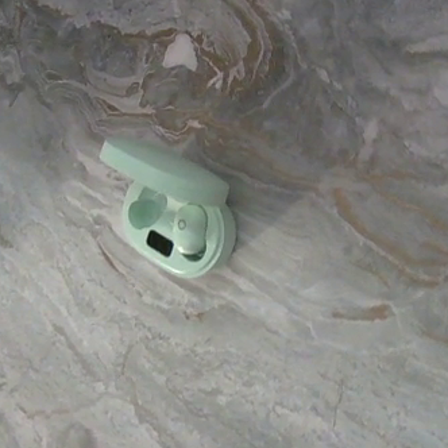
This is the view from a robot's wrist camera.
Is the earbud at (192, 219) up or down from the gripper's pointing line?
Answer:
down
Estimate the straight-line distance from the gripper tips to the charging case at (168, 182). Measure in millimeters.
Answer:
113 mm
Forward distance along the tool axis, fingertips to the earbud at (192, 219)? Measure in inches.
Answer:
5.2 in
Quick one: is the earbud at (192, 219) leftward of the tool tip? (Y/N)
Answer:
Y
